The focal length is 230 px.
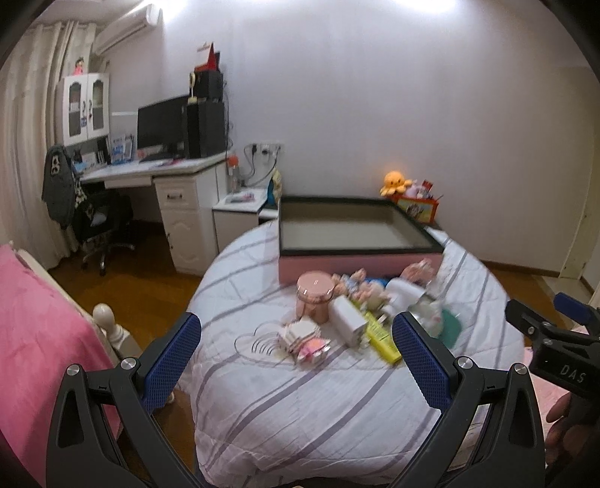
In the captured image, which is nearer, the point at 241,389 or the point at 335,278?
the point at 241,389

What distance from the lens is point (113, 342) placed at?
0.455 m

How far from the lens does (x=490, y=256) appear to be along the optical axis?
1.537 meters

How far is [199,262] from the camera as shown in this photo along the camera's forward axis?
1.397 m

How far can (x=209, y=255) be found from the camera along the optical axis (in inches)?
54.81

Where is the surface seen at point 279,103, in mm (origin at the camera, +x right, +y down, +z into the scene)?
(-100, -950, 1322)

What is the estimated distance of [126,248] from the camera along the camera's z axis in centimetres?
167.1

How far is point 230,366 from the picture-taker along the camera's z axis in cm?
21.3

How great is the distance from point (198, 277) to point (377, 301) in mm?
1388

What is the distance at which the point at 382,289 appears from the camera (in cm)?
28.4

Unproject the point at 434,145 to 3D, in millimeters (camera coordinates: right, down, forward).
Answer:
(961, -694, 1262)

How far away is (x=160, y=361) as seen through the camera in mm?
68

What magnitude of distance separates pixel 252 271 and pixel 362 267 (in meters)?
0.170

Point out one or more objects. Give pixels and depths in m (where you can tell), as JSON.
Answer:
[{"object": "yellow tube", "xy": [381, 336], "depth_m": 0.241}, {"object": "striped cloth", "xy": [319, 405], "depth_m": 0.178}, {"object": "pink block toy", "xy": [303, 336], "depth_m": 0.227}, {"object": "white charger block", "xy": [346, 319], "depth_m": 0.238}, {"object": "pink bed", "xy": [33, 338]}, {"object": "monitor", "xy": [161, 127], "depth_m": 1.332}]

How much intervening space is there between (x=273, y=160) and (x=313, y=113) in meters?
0.423

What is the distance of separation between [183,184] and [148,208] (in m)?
1.154

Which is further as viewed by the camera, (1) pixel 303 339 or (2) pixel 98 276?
(2) pixel 98 276

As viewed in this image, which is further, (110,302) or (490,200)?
(490,200)
